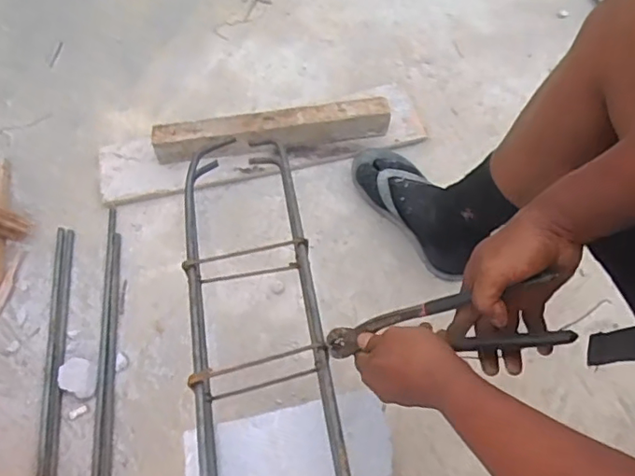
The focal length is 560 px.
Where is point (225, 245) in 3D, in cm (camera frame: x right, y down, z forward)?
(-15.3, 1.2, 92.4)

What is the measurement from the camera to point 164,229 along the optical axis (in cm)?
91.3

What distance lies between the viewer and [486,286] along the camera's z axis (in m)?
0.46

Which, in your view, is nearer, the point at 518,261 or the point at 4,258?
the point at 518,261

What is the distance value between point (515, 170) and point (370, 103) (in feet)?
1.17

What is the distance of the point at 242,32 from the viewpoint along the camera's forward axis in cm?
115.6

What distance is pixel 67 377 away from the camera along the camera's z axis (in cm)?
77.1

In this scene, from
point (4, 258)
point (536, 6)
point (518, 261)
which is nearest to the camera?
point (518, 261)

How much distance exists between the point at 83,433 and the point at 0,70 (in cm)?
77.0

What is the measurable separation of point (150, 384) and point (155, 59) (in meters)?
0.65

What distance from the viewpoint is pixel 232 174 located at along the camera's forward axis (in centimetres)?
95.8

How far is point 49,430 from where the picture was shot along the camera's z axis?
29.32 inches

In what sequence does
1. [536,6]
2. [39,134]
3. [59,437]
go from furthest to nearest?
[536,6], [39,134], [59,437]

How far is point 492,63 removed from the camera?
1.10 metres

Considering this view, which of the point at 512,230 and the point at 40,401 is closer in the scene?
the point at 512,230

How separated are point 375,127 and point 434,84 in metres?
0.21

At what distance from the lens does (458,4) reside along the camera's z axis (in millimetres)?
1173

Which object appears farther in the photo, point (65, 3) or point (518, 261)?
point (65, 3)

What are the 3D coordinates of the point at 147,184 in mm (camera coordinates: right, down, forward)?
(-287, -90, 935)

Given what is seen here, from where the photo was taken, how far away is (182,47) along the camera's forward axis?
1122 mm

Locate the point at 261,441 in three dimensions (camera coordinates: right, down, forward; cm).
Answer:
(-5.9, 21.8, 59.2)

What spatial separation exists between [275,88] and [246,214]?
11.45 inches

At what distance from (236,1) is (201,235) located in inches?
23.41
